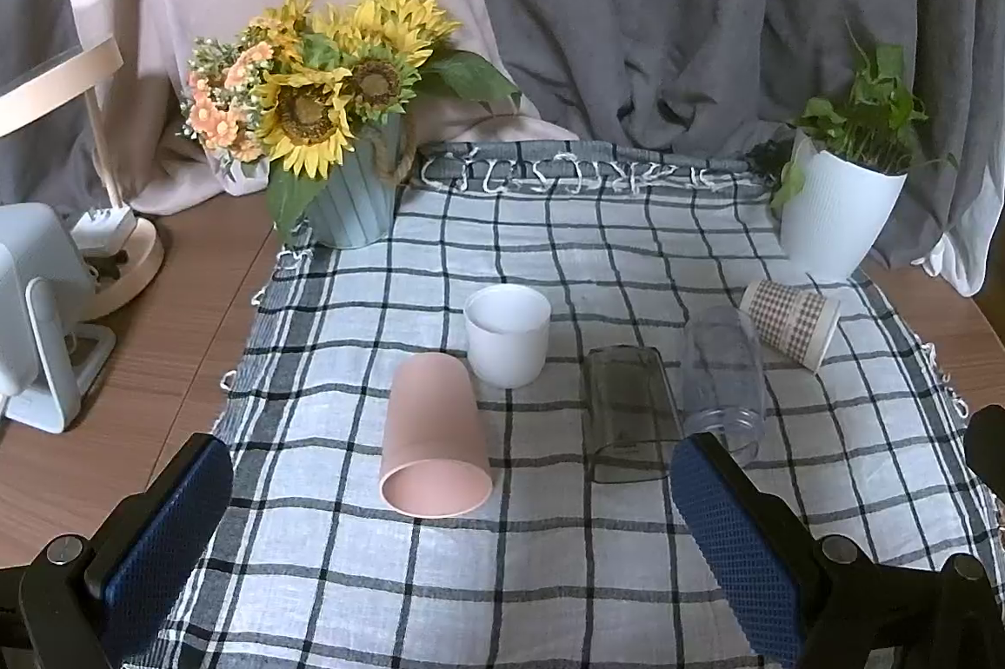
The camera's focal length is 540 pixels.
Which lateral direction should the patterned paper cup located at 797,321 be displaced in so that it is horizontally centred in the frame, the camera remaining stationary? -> left
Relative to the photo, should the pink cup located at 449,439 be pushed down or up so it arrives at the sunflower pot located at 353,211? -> up
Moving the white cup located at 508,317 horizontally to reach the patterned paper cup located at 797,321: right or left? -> right
